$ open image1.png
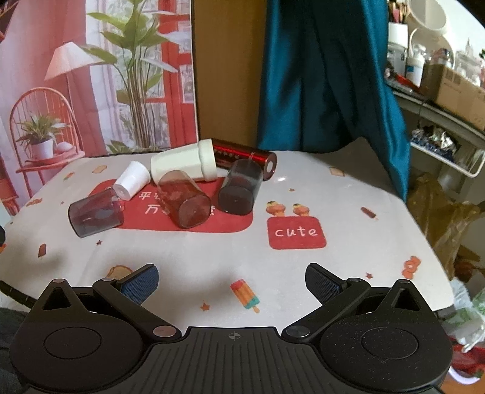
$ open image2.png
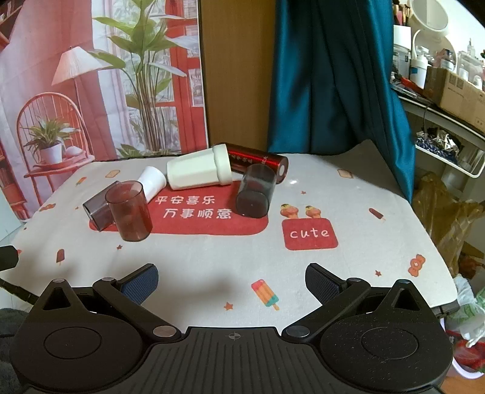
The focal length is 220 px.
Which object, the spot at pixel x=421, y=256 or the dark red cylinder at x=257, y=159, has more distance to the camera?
dark red cylinder at x=257, y=159

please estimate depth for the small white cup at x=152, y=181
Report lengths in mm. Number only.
450

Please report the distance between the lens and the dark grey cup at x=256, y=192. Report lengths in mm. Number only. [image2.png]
381

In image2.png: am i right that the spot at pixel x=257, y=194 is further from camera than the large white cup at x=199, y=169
Nope

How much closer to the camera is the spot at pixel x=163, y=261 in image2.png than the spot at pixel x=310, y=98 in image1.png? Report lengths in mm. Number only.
140

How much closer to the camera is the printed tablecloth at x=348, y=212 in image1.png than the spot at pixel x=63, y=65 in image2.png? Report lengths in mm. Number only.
145

